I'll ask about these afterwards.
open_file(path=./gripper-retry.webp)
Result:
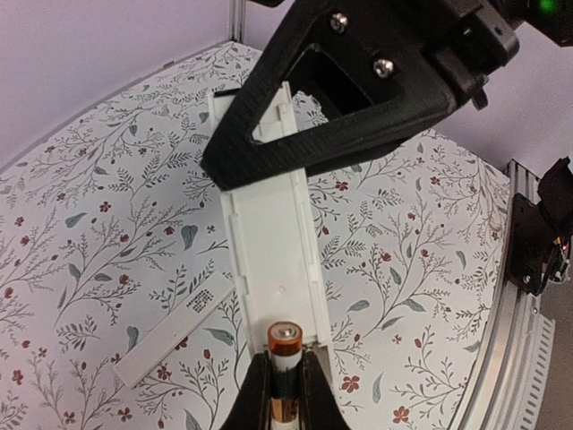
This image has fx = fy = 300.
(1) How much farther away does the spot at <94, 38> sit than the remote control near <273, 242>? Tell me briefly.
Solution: 32.3 centimetres, approximately.
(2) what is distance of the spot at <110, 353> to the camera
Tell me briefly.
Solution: Looks like 24.4 centimetres.
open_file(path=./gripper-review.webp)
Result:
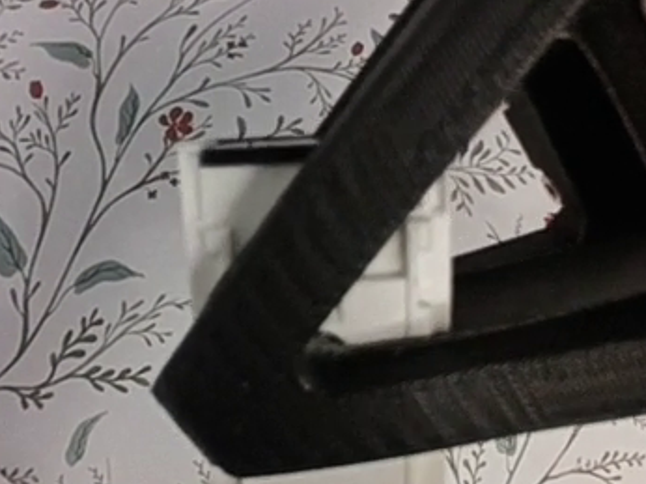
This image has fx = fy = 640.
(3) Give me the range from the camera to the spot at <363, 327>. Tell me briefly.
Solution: Its depth is about 6.7 centimetres.
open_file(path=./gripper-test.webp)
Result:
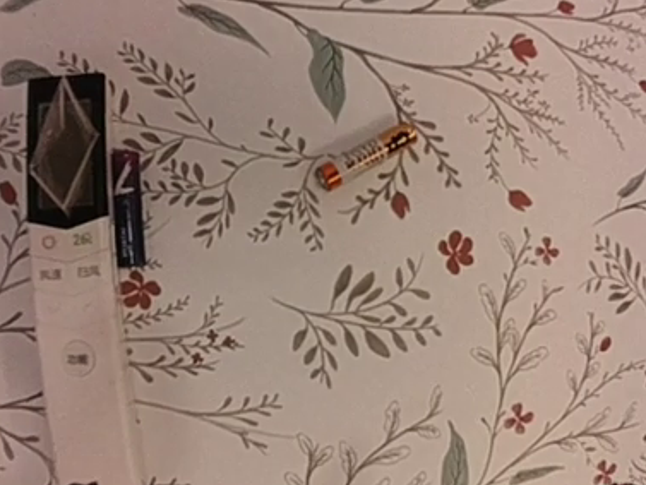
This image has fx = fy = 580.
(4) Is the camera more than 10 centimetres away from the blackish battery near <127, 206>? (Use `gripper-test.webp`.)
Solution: yes
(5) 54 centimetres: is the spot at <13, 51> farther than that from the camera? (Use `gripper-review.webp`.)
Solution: no
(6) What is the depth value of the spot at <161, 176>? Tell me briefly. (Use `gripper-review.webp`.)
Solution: Roughly 25.9 centimetres from the viewpoint.
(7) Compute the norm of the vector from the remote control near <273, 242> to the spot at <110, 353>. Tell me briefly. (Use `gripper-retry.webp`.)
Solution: I get 25.7 centimetres.
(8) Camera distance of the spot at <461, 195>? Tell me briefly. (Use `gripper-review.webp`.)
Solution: 28.1 centimetres.
